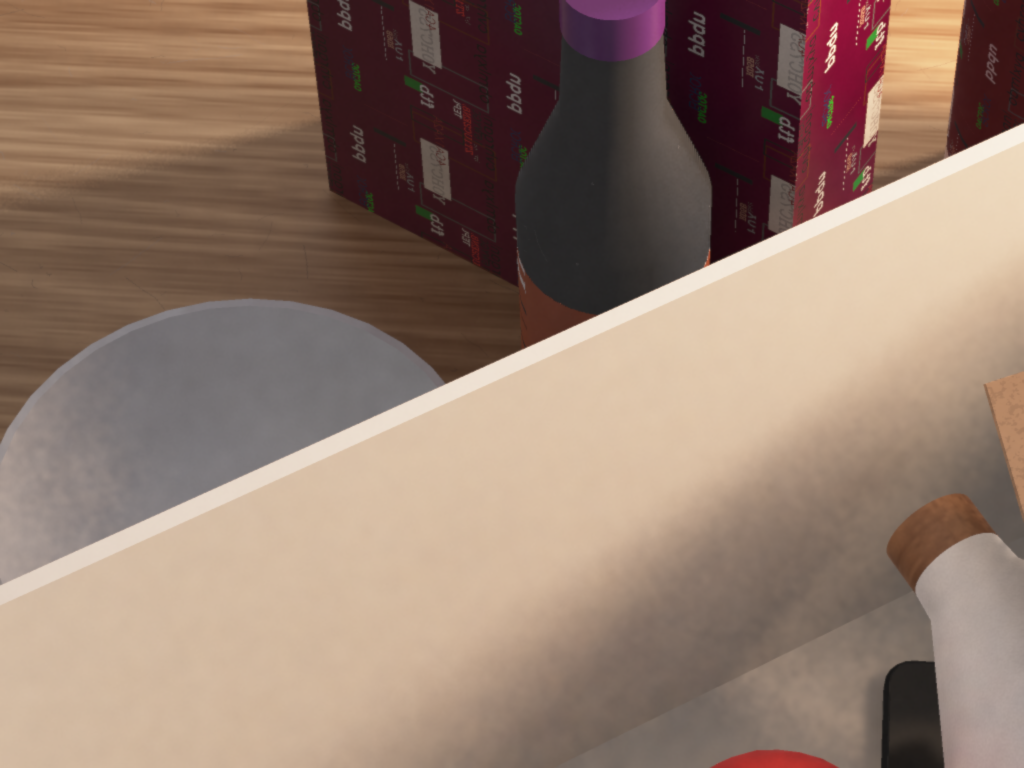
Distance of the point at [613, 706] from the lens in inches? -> 37.9 inches
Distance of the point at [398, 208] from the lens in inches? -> 43.3 inches
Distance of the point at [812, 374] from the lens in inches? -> 34.3 inches
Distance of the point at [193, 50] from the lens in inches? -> 45.7 inches
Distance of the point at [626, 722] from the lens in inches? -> 38.4 inches
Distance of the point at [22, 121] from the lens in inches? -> 45.0 inches
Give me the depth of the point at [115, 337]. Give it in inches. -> 40.4 inches
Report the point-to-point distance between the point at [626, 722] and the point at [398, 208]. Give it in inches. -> 8.8 inches
